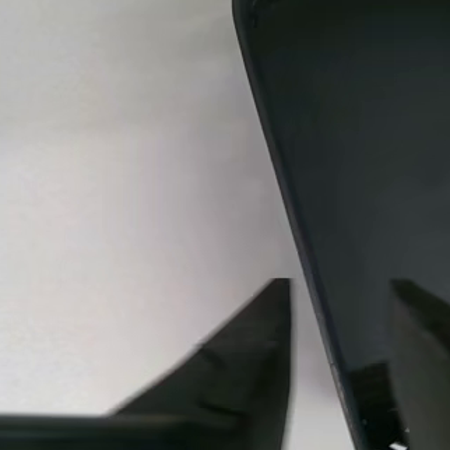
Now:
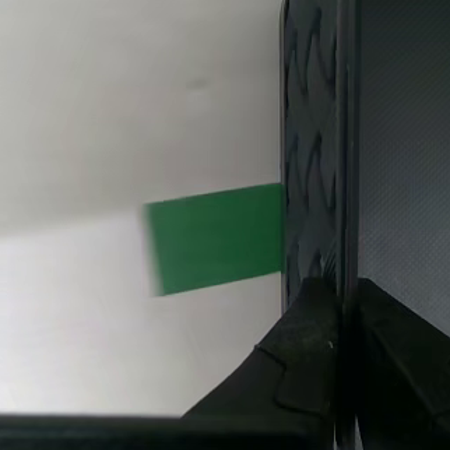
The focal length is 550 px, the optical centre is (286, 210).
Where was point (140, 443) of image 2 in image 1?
on the gripper
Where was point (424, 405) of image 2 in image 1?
on the gripper
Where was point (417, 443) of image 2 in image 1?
on the gripper
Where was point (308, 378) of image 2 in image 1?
on the gripper
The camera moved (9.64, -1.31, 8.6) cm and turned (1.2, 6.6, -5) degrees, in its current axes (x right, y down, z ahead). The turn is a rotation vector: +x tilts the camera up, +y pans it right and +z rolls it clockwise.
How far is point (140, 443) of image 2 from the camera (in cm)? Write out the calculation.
Same point in image 1: it moves with the camera, so can't triangulate
Depth ~ 3.3 cm
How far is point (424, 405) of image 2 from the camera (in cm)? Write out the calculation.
Same point in image 1: it moves with the camera, so can't triangulate
Depth ~ 6.0 cm
